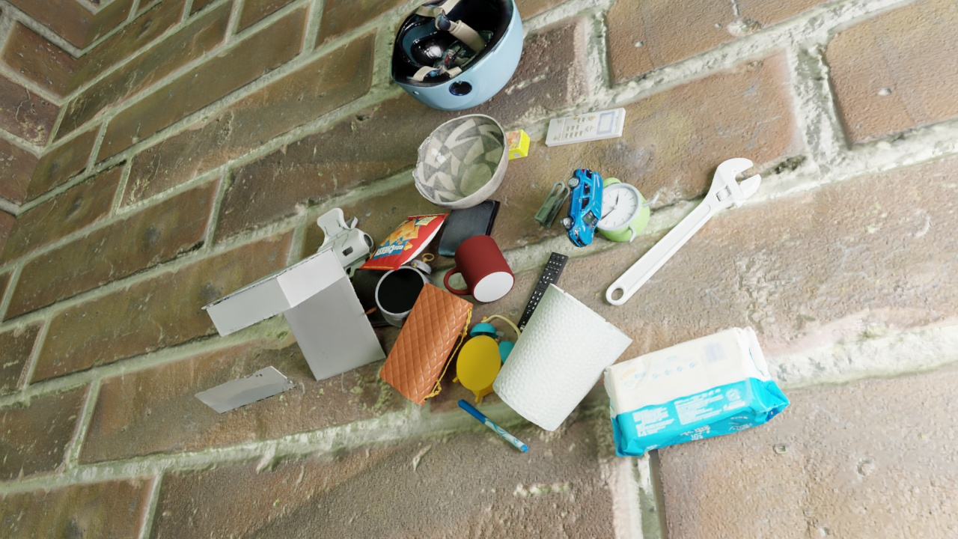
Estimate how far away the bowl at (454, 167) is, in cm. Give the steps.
Opposite edges: (416, 161), (508, 161)
Actual span ≈ 15.8 cm
Span in the image = 508 - 416 = 92 px
Focal length ≈ 690 px
Distance from the camera = focal length · actual span / span in the image = 690 · 15.8 / 92 = 118.5 cm
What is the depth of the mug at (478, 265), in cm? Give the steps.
Opposite edges: (443, 278), (514, 278)
Actual span ≈ 11.3 cm
Span in the image = 514 - 443 = 71 px
Distance from the camera = focal length · actual span / span in the image = 690 · 11.3 / 71 = 109.8 cm
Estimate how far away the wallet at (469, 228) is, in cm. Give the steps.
Opposite edges: (439, 242), (499, 205)
Actual span ≈ 12.2 cm
Span in the image = √((499 - 439)² + (242 - 205)²) = 70 px
Distance from the camera = focal length · actual span / span in the image = 690 · 12.2 / 70 = 120.3 cm
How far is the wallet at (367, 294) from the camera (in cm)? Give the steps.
Opposite edges: (373, 270), (376, 328)
Actual span ≈ 10.6 cm
Span in the image = √((376 - 373)² + (328 - 270)²) = 58 px
Distance from the camera = focal length · actual span / span in the image = 690 · 10.6 / 58 = 126.1 cm
